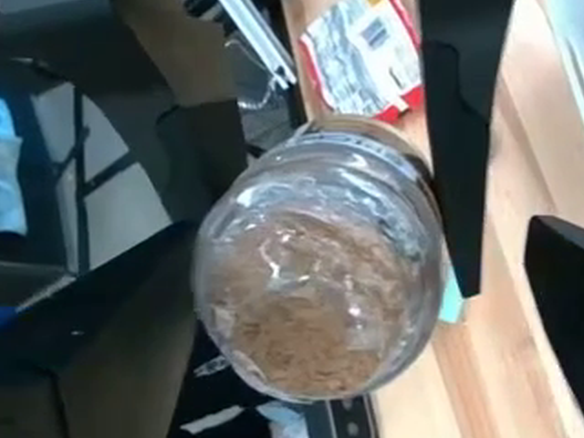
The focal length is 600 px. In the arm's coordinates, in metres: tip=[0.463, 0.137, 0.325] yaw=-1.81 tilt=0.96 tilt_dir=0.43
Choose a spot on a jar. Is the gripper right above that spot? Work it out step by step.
Jar: at (318, 245)
Where the gripper would land: (376, 247)
Gap right in the picture ≈ 0.008 m (measured parallel to the ground, though from here the point appears left of the landing spot)
Gap up in the picture ≈ -0.003 m
Picture right, in the arm's axes = (cos(yaw), sin(yaw)) = (cos(-1.81), sin(-1.81)) = (-0.237, -0.972)
Picture up, in the arm's axes = (-sin(yaw), cos(yaw)) = (0.972, -0.237)
Move = gap right × picture right + gap up × picture up = 0.008 × (-0.237, -0.972) + (-0.003) × (0.972, -0.237) = (-0.005, -0.007) m
Goal = tip + move = (0.463, 0.137) + (-0.005, -0.007) = (0.458, 0.130) m
Length of the move = √((-0.005)² + (-0.007)²) = 0.009 m
Lined up (within 0.02 m)? 0.009 < 0.02, so yes
